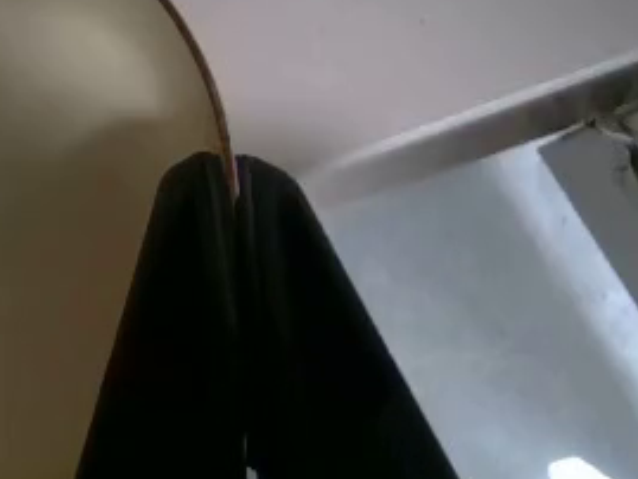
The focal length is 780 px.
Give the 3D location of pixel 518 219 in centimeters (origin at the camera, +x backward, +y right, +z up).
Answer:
(-59.2, 13.9, 1.5)

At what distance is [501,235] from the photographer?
592 mm

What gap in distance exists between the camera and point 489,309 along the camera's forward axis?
59.5 centimetres

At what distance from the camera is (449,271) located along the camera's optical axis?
592 mm

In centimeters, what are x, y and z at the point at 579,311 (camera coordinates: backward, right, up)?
(-59.7, 18.1, -5.1)

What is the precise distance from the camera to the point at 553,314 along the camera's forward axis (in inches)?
23.50

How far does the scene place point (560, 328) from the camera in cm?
59.8

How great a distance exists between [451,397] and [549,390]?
67 mm

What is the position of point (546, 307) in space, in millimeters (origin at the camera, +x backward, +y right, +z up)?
(-597, 159, -48)

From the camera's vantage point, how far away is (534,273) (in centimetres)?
59.5

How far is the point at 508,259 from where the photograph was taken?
59.4 centimetres

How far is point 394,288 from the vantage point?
591mm

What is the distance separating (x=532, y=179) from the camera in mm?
592
